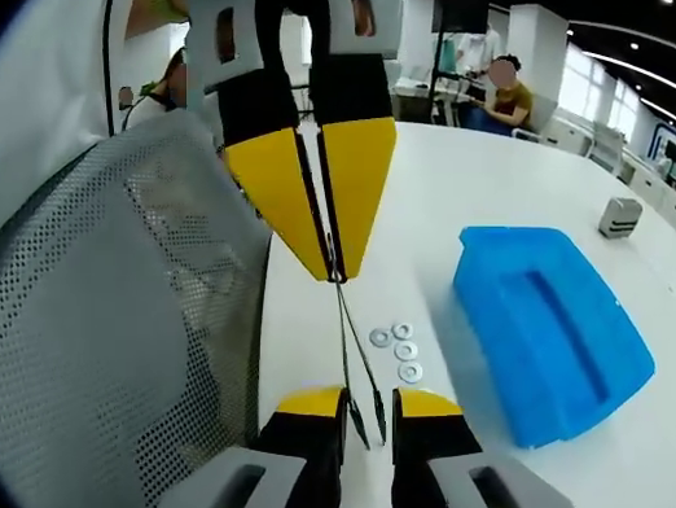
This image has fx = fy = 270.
depth of pixel (380, 121)
[centimeters]
approx. 6.8cm
Give me the depth of pixel (407, 103). [centimeters]
approx. 223.6cm
Pixel (236, 201) and pixel (588, 213): which of them is farther from the lens?
pixel (588, 213)
Which one is more in the foreground, pixel (352, 272) or pixel (170, 204)?
pixel (352, 272)
I'm wondering how far pixel (352, 272) is from pixel (380, 121). [centimeters]
approx. 4.4cm
Please report the distance between the lens and pixel (442, 237). [centimeters]
approx. 27.2cm
Straight-line distance, pixel (407, 103) to pixel (588, 213), in centimeters?
approx. 233.1cm
